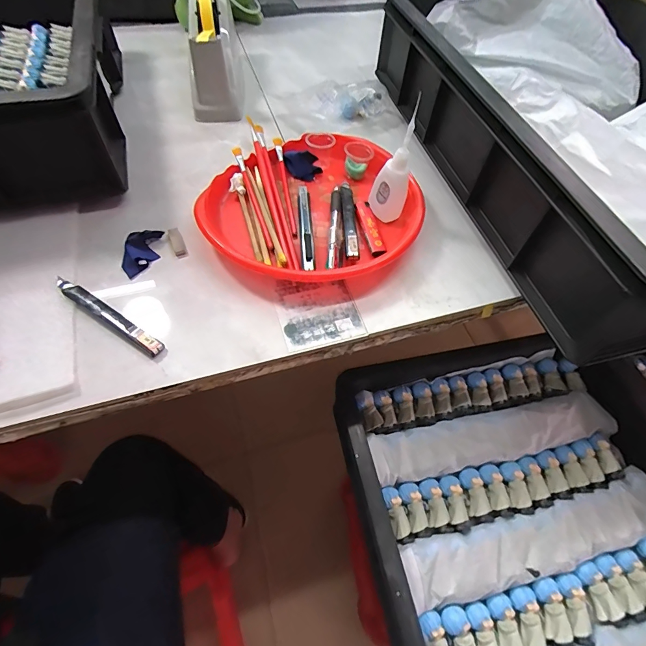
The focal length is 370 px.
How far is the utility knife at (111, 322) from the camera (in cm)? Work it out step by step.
Edges: (56, 280), (160, 353)
Physical size across the view ≈ 12.2 cm
Size in the image = √((160 - 56)² + (353 - 280)²) = 127 px
Distance from the camera = focal length × physical size / size in the image = 370 × 12.2 / 127 = 35.5 cm
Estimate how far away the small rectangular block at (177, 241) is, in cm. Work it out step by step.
Edges: (171, 228), (183, 257)
Physical size across the view ≈ 3.5 cm
Size in the image = √((183 - 171)² + (257 - 228)²) = 31 px
Distance from the camera = focal length × physical size / size in the image = 370 × 3.5 / 31 = 41.8 cm
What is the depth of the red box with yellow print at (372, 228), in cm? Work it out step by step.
Edges: (359, 201), (379, 255)
Physical size across the view ≈ 6.8 cm
Size in the image = √((379 - 359)² + (255 - 201)²) = 58 px
Distance from the camera = focal length × physical size / size in the image = 370 × 6.8 / 58 = 43.4 cm
